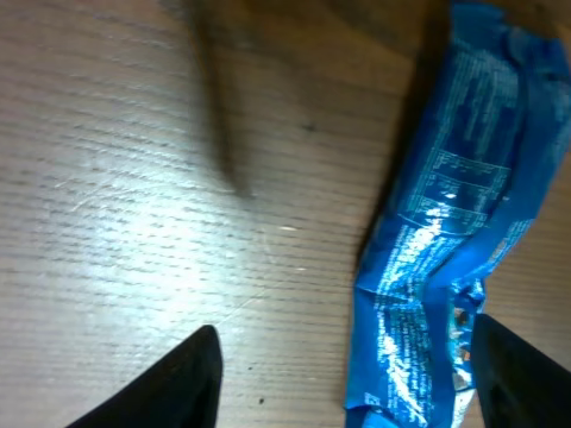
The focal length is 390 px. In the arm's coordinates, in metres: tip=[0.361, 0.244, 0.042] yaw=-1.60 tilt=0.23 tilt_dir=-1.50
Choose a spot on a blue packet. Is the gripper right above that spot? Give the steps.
Blue packet: at (495, 134)
Spot straight below the gripper: (305, 253)
Offset right in the picture ≈ 0.051 m
Offset up in the picture ≈ 0.047 m
Picture right, in the arm's axes = (cos(yaw), sin(yaw)) = (cos(-1.60), sin(-1.60)) = (-0.029, -1.000)
Picture up, in the arm's axes = (-sin(yaw), cos(yaw)) = (1.000, -0.029)
Move = offset right * picture right + offset up * picture up = 0.051 * (-0.029, -1.000) + 0.047 * (1.000, -0.029) = (0.046, -0.052) m
Target = tip + move = (0.361, 0.244) + (0.046, -0.052) = (0.407, 0.192) m
Distance to move = sqrt(0.046^2 + (-0.052)^2) = 0.069 m
Lined up (within 0.02 m)? 0.069 >= 0.02, so no
